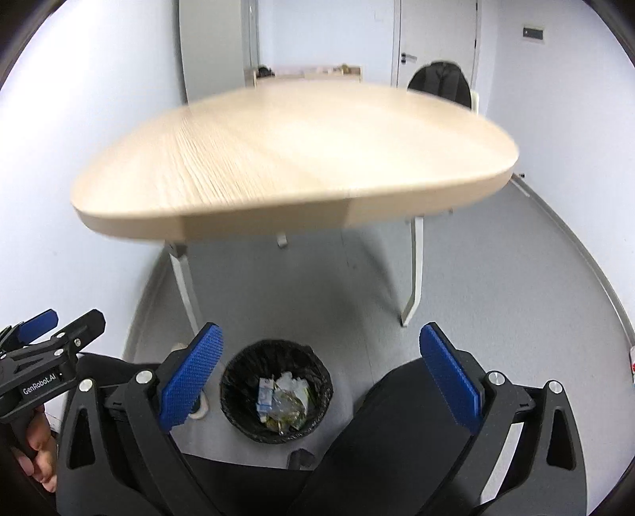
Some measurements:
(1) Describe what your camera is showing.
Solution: A pale wooden table with white legs stands on a grey floor in a white-walled room, with a black-lined bin of rubbish below and blue-padded gripper fingers in front.
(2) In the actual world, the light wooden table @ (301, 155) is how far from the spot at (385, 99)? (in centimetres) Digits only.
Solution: 33.6
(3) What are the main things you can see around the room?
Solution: Wooden table, lined bin, door, black item on a chair
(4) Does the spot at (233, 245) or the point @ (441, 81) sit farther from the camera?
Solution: spot at (233, 245)
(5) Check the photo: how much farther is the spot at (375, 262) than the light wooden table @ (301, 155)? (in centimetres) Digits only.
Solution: 94.7
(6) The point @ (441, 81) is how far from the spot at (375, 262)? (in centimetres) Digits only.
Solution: 91.9
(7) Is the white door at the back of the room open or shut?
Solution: Shut
